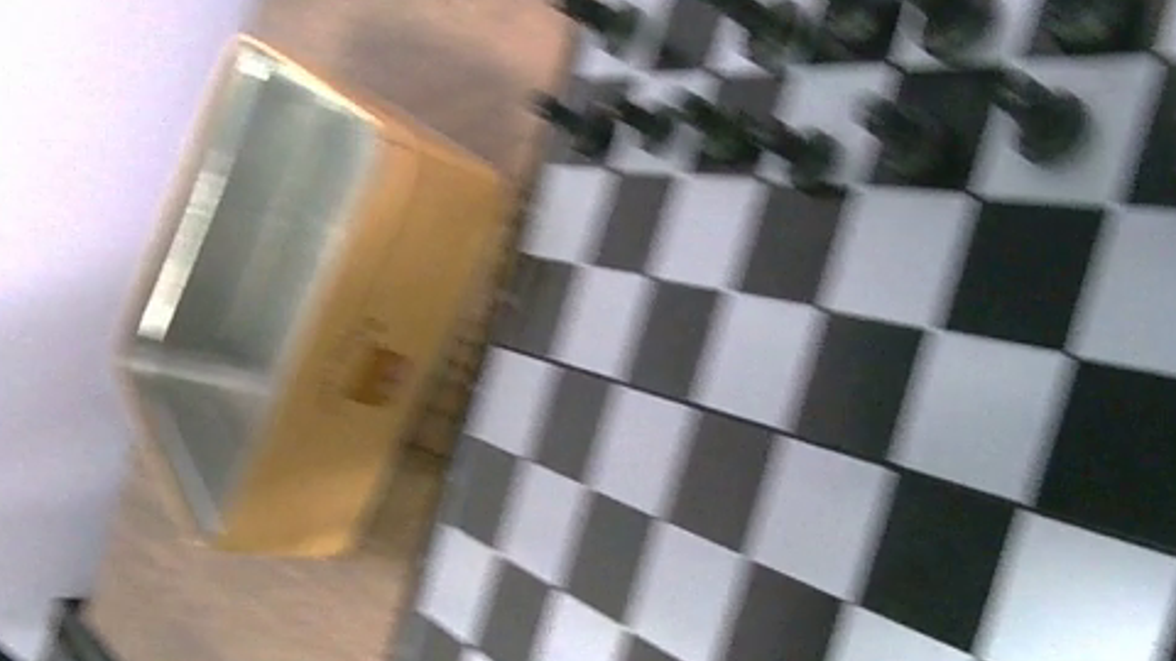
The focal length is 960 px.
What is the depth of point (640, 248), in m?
0.289
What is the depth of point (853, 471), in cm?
22.3
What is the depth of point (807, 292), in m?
0.243
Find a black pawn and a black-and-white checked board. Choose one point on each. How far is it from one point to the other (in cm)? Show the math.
Black pawn: at (1049, 116), depth ~ 19.7 cm
Black-and-white checked board: at (1066, 434), depth ~ 19.1 cm
Difference in the image plane ~ 6.6 cm
Depth difference = 19.7 - 19.1 = 0.6 cm
Straight-line distance = sqrt(difference in the image plane**2 + depth difference**2) = sqrt(6.6**2 + 0.6**2) = 6.6 cm
